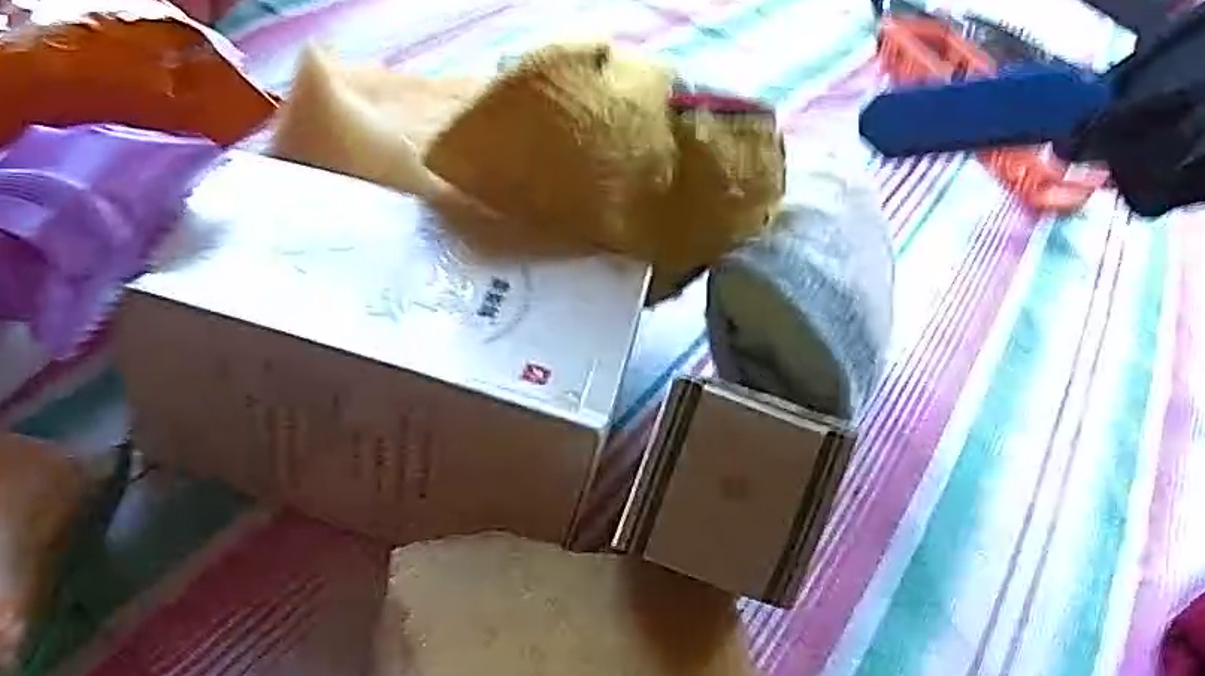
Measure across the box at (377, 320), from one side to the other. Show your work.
True size ~ 6.9 cm
Edge pixels: (319, 518), (414, 198)
Size in the image = sqrt((414 - 319)**2 + (518 - 198)**2) = 334 px
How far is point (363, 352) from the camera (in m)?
0.157
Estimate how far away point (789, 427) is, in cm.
14.1
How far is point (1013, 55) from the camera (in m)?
0.429
